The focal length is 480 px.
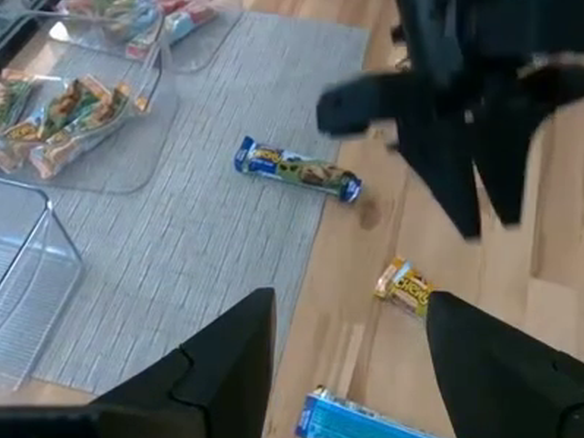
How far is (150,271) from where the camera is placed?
1.458ft

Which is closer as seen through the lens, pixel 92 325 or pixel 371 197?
pixel 92 325

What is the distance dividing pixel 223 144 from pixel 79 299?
0.690ft

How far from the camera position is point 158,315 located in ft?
1.385

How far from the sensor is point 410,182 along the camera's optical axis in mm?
482

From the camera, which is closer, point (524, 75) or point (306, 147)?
point (524, 75)

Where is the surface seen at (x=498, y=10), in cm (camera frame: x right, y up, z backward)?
(11.3, 11.4, -25.6)

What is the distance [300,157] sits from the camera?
483 millimetres

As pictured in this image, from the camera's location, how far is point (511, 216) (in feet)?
1.016

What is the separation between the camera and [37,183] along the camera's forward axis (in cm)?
50.1

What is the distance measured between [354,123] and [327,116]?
0.025 meters

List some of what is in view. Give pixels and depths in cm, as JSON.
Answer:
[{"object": "loose bars", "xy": [375, 437], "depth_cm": 34.8}]

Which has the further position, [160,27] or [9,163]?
[160,27]

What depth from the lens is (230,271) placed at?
44.0cm

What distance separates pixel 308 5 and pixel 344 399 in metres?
0.499

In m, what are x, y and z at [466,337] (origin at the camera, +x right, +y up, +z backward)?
(0.032, -0.022, -0.085)

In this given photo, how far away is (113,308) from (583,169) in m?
0.486

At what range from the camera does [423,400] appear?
14.73 inches
